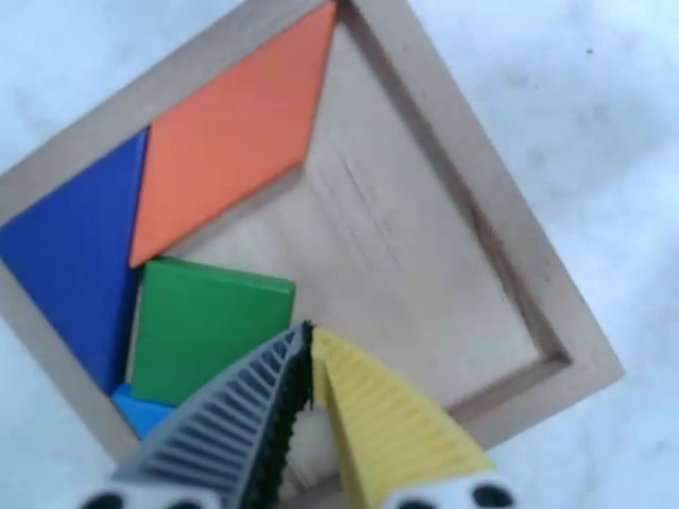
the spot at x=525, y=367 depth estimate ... 12.6 centimetres
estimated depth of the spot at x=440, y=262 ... 12.3 centimetres
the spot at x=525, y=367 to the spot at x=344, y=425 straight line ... 5.8 centimetres
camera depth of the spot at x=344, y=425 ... 9.4 centimetres
